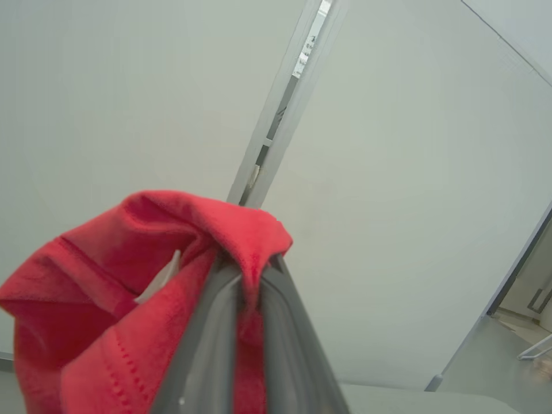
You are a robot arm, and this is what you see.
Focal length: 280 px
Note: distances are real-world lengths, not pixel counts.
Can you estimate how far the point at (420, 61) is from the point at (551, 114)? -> 20in
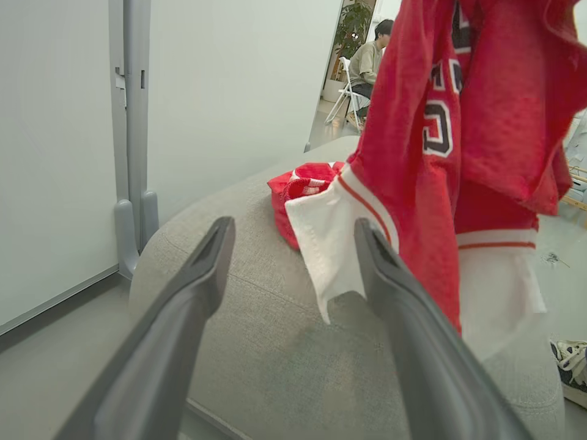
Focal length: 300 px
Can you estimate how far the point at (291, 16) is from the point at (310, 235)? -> 38in
